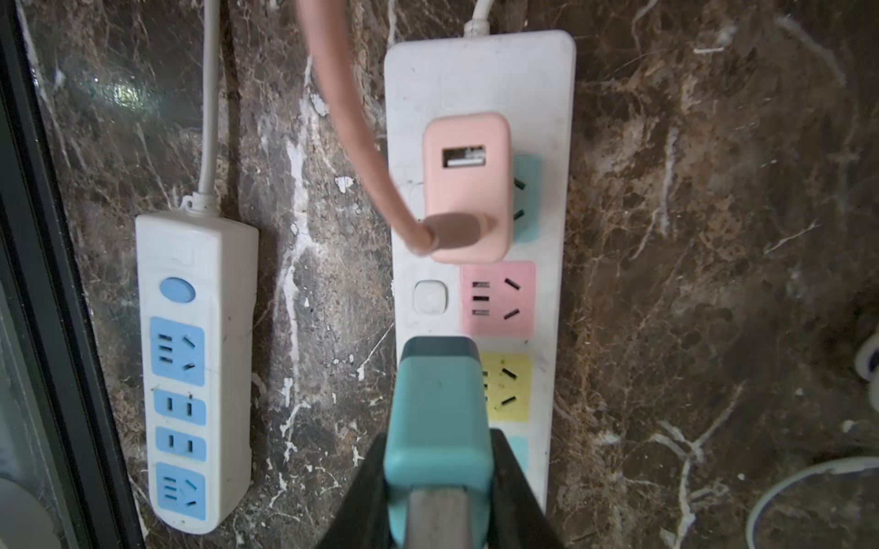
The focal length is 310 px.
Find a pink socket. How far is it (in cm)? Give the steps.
Location: (498, 300)
Endpoints: (460, 299), (535, 299)
Span in the image = 535 - 460 = 75 px
Real span ≈ 3.4 cm
Distance = focal length · real span / span in the image = 310 · 3.4 / 75 = 14.1 cm
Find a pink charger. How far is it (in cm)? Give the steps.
Location: (468, 185)
Endpoints: (423, 188), (513, 188)
Span in the image = 513 - 423 = 90 px
Real span ≈ 2.6 cm
Distance = focal length · real span / span in the image = 310 · 2.6 / 90 = 9.0 cm
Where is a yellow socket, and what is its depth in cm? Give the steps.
Location: (508, 387)
Endpoints: (504, 421), (506, 353)
Span in the image = √((506 - 504)² + (421 - 353)²) = 68 px
Real span ≈ 3.4 cm
Distance = focal length · real span / span in the image = 310 · 3.4 / 68 = 15.5 cm
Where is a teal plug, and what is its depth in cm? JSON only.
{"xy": [437, 417], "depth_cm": 7.8}
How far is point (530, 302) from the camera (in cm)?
14.0
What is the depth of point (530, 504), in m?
0.064
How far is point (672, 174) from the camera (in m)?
0.151
